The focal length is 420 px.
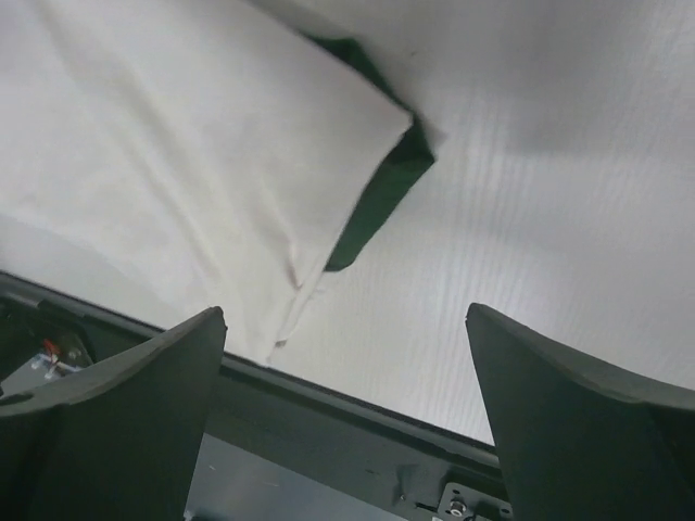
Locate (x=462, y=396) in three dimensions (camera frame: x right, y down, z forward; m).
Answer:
(0.080, 0.095, 0.296)

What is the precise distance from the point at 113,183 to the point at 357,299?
0.589 ft

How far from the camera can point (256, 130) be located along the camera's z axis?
21.9 cm

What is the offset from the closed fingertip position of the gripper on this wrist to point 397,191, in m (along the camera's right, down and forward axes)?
(0.027, -0.053, 0.067)

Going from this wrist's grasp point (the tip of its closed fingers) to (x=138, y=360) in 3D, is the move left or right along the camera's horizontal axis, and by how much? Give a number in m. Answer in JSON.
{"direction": "left", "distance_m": 0.046}

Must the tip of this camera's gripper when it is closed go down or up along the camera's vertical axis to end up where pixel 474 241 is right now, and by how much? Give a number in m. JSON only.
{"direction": "up", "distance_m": 0.028}

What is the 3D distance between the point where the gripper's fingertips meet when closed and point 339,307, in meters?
0.141

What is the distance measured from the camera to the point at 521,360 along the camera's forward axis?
0.339ft

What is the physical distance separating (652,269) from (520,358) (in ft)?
0.453

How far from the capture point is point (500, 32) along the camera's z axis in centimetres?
16.9

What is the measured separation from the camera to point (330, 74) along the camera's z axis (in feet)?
0.631

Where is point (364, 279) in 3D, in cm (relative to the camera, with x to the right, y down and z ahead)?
(1.0, 1.1, 26.7)

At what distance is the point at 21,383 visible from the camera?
1.930ft

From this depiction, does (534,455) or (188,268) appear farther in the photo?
(188,268)

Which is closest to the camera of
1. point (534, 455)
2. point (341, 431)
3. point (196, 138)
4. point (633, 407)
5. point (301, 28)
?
point (633, 407)

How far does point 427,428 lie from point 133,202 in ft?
0.910

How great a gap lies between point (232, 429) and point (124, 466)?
406 millimetres

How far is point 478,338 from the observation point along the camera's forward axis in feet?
0.454

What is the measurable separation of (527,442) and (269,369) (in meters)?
0.303

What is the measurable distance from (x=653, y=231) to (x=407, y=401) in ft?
0.664

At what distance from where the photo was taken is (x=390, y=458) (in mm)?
375

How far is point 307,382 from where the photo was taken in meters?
0.364

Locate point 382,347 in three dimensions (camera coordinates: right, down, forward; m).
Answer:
(0.024, 0.061, 0.298)

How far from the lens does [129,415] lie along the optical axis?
8.6 centimetres

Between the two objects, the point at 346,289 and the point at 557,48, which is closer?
the point at 557,48

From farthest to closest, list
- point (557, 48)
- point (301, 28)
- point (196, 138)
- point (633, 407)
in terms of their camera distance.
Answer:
point (196, 138) → point (301, 28) → point (557, 48) → point (633, 407)

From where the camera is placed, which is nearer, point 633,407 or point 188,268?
point 633,407
